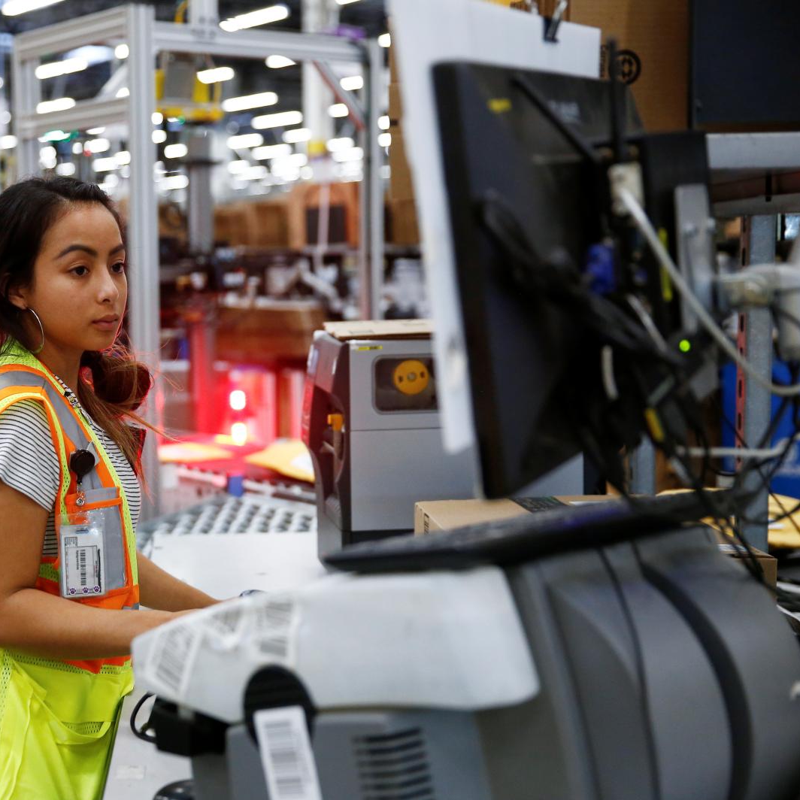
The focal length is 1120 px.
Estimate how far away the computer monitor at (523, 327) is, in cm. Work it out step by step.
Edge pixels: (512, 67), (520, 491)
True size ≈ 33.9 cm
Apparent size = √((520 − 512)² + (491 − 67)²) = 424 px
Depth = focal length × true size / apparent size = 1120 × 33.9 / 424 = 89.5 cm
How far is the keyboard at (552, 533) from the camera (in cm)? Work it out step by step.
Edge pixels: (333, 569), (730, 499)
True size ≈ 35.0 cm
Apparent size = √((730 − 333)² + (569 − 499)²) = 403 px
Depth = focal length × true size / apparent size = 1120 × 35.0 / 403 = 97.3 cm
